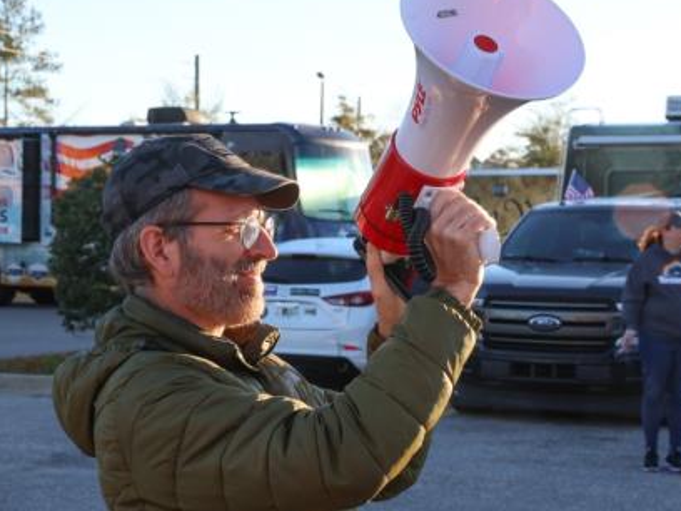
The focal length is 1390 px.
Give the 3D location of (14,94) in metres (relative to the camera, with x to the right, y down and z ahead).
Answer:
(-15.36, -7.58, 64.82)

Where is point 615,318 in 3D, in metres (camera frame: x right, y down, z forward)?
(2.16, 0.49, 10.98)

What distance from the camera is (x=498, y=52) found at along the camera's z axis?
2835 mm

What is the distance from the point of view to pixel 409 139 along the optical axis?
8.80 ft

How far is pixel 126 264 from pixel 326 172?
20.7 m

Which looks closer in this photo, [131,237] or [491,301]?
[131,237]

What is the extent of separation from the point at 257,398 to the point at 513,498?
610 cm

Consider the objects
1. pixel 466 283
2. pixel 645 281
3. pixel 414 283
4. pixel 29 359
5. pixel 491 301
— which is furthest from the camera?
pixel 29 359

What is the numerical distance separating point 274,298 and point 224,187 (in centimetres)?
1051

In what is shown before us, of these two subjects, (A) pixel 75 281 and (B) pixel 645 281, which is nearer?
(B) pixel 645 281

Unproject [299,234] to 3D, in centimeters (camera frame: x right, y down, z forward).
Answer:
(-64, -33, 2177)

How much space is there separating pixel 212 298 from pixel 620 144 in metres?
14.9

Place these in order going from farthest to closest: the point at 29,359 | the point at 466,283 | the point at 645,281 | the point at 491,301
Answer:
the point at 29,359
the point at 491,301
the point at 645,281
the point at 466,283

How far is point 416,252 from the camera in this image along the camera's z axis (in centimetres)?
226

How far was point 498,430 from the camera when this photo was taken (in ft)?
35.4

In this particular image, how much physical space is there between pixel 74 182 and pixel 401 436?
13.7 meters

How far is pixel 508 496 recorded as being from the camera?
8157 millimetres

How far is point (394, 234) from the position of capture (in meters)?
2.67

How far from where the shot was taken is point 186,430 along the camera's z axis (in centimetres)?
216

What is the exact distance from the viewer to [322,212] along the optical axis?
74.3 feet

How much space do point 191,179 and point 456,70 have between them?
61cm

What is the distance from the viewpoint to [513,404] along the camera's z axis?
11548 mm

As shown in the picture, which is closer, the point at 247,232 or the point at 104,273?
the point at 247,232
